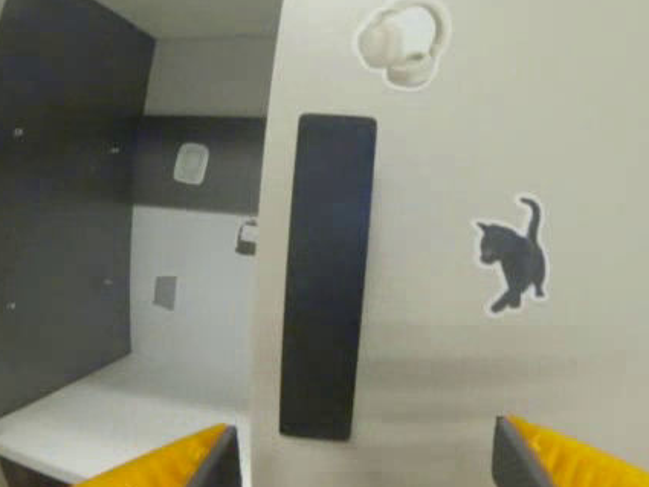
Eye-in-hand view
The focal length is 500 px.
Query: What is the depth value of the surface at (x=423, y=115) (cm)? Roughly is fine. Format: JSON
Result: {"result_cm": 20}
Query: The surface at (x=443, y=344) — depth (cm)? Roughly is fine. Format: JSON
Result: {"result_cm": 21}
Query: Which is at a greater distance from the camera, the surface at (x=122, y=484) or the surface at (x=170, y=28)? Format: JSON
Result: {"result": "surface at (x=170, y=28)"}
Query: I want to know how far the surface at (x=48, y=254) is from the camera. Report lengths in cm. Roughly is fine. Format: JSON
Result: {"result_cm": 41}
Query: So how far is the surface at (x=232, y=260) from the surface at (x=423, y=115) (cm)? Roughly is fine. Format: JSON
Result: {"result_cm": 39}
Query: what depth is the surface at (x=371, y=445) at
Report lengths in cm. Roughly is fine. Format: JSON
Result: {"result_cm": 22}
Query: please estimate depth for the surface at (x=232, y=260)
Report lengths in cm. Roughly is fine. Format: JSON
Result: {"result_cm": 55}
